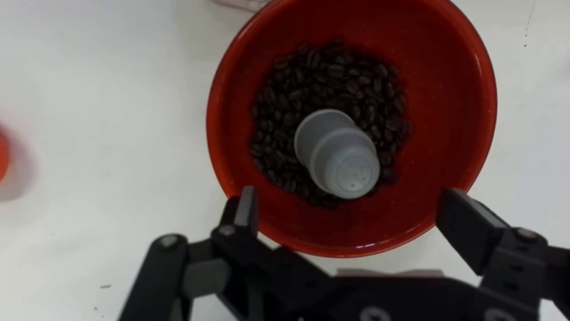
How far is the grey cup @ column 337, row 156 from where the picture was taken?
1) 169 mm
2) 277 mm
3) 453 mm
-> 1) 169 mm
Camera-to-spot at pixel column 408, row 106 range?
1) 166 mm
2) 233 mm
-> 2) 233 mm
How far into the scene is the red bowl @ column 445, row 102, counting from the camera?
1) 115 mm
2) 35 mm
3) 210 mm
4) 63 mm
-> 3) 210 mm
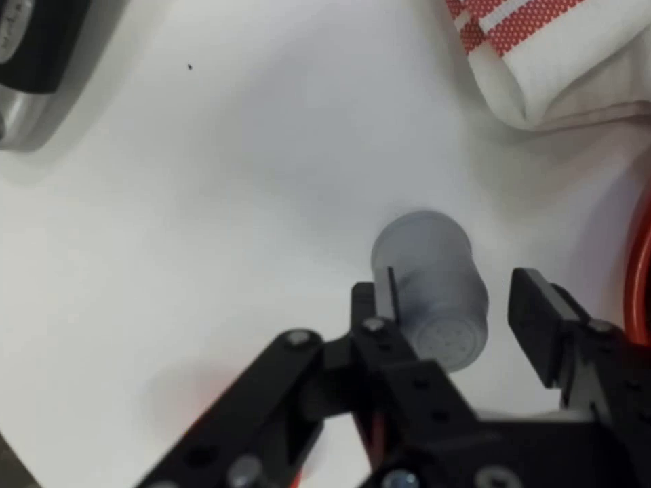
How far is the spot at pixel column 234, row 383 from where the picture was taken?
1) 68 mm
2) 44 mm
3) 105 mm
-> 3) 105 mm
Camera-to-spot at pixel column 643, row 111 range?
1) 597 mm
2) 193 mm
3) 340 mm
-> 2) 193 mm
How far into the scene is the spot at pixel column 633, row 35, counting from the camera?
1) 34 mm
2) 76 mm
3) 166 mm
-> 3) 166 mm
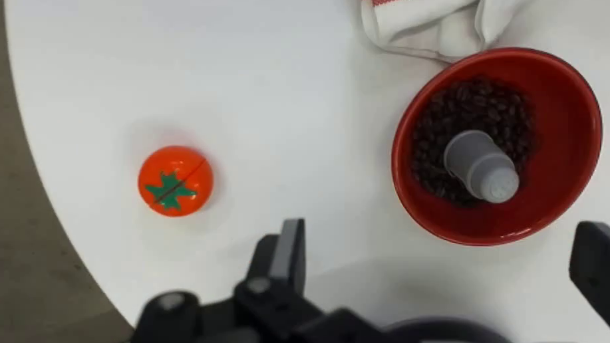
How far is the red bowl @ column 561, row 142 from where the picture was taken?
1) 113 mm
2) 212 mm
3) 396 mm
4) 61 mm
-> 3) 396 mm
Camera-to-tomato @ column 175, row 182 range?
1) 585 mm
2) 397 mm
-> 2) 397 mm
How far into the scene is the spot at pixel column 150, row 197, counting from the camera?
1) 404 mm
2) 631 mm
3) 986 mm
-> 1) 404 mm
